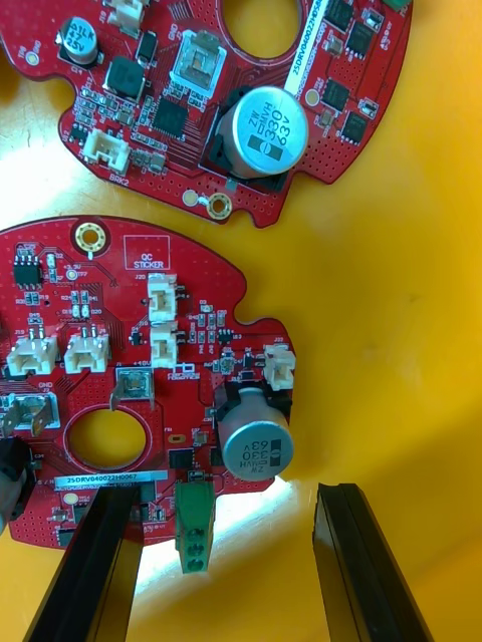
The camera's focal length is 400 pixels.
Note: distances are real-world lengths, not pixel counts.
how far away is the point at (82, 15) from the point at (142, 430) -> roughly 94 millimetres
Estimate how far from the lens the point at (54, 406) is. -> roughly 92 millimetres
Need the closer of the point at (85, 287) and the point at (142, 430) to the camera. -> the point at (85, 287)
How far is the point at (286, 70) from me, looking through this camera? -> roughly 89 millimetres
